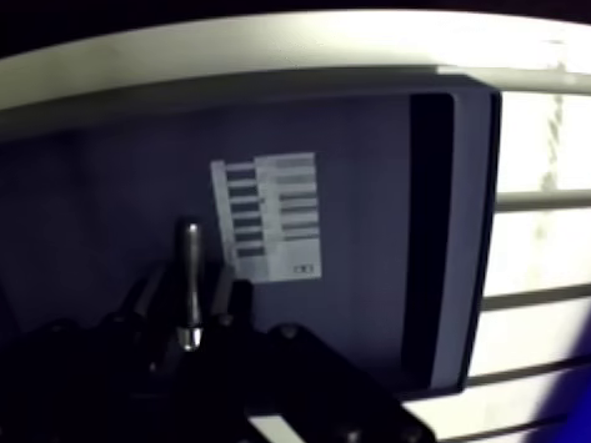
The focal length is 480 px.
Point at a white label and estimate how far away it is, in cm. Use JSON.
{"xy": [265, 187], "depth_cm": 16.6}
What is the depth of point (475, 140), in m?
0.137
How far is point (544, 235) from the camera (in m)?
0.185
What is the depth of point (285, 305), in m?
0.189
